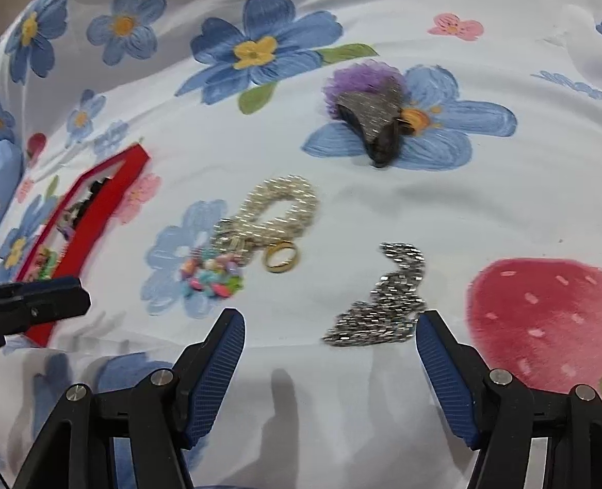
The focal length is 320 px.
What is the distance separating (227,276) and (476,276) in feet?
0.50

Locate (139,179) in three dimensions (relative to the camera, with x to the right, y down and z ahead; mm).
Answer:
(-211, -81, 368)

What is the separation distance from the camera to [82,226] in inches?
11.82

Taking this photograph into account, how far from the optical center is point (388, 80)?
8.83 inches

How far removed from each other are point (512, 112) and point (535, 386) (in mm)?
219

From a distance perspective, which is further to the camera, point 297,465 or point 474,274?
point 474,274

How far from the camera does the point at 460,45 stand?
30.4cm

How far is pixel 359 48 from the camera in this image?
1.182 feet

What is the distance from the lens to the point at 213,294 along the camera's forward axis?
208 mm

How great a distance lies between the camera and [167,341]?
0.631 feet

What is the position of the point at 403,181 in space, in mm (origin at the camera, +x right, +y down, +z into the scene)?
(68, -42, 201)

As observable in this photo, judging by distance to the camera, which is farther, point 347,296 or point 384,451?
point 347,296

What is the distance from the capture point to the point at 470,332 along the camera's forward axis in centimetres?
12.8

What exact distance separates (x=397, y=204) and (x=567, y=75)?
314 millimetres

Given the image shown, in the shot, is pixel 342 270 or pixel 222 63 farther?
pixel 222 63

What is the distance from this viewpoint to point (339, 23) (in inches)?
15.77

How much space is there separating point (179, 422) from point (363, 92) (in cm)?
26.9

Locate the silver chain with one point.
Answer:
(385,305)
